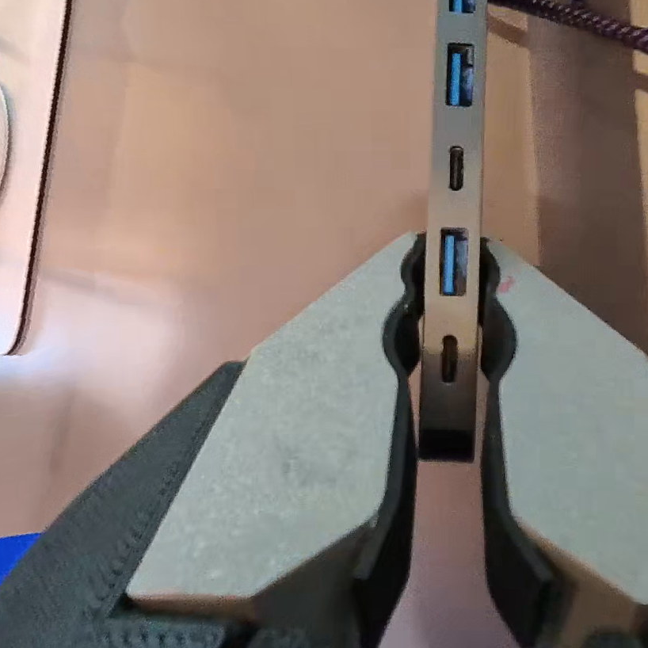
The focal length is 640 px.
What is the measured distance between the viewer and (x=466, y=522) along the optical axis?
16.9cm

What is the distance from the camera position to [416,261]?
120 mm

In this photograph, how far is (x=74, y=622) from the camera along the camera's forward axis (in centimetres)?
6.9

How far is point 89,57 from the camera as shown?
34.8 cm

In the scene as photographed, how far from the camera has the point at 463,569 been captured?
17.0cm

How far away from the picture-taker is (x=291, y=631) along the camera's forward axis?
0.224ft

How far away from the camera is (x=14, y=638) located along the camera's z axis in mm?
69

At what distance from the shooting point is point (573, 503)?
2.75 inches

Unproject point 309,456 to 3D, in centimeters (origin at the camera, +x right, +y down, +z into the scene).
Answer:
(0.0, 1.6, 8.2)

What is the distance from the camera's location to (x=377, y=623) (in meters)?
0.079
